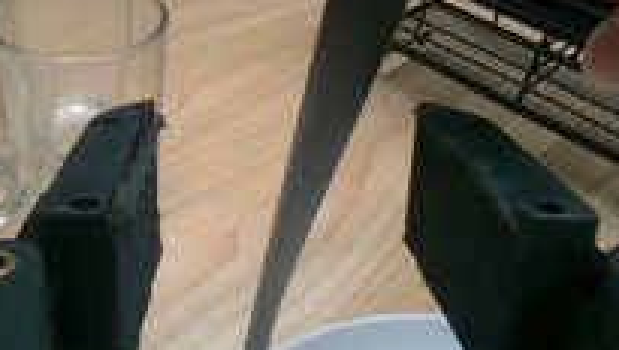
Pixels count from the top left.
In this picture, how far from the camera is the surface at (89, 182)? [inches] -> The distance from the camera to the surface at (89, 182) is 3.7in.
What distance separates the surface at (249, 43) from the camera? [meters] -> The surface at (249, 43) lies at roughly 0.432m from the camera.
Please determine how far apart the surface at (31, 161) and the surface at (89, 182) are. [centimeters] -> The surface at (31, 161) and the surface at (89, 182) are 14.7cm apart.
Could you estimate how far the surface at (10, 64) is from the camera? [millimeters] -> The surface at (10, 64) appears at a camera distance of 194mm.
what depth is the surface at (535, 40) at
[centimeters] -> The camera sees the surface at (535, 40) at a depth of 48.8cm.
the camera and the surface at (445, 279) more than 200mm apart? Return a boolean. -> False
